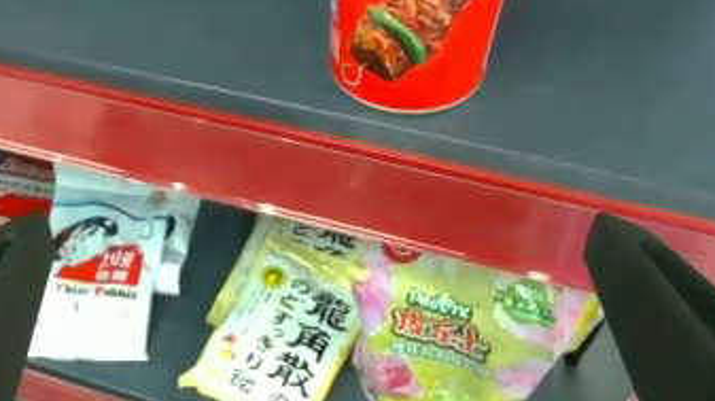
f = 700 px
Relative to the camera, the point at (701, 221) sits at a depth of 27 centimetres.
The distance of the point at (18, 56) from the point at (701, 221) is about 28 centimetres.
The segment joining the point at (251, 168) and the point at (601, 94) has a length of 14 centimetres.
